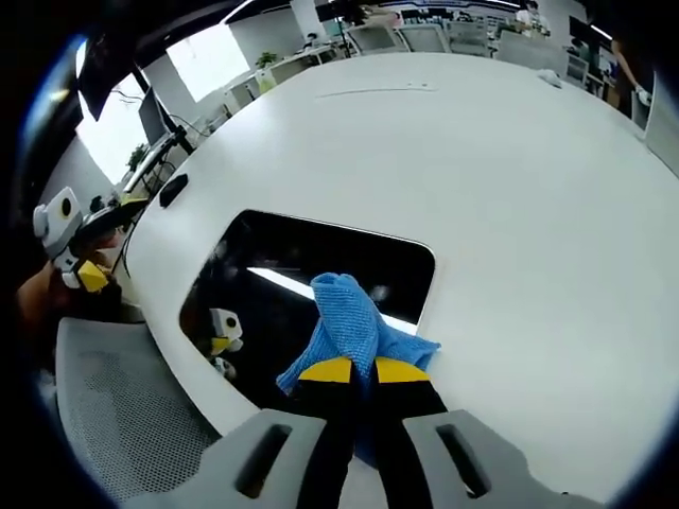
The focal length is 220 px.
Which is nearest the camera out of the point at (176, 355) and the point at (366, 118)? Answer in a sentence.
The closer one is the point at (176, 355).
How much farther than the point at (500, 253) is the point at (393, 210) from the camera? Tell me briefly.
by 5 cm
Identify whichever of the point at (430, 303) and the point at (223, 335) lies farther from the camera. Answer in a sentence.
I'd go with the point at (223, 335).
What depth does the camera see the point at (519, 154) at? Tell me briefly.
Roughly 19 cm.
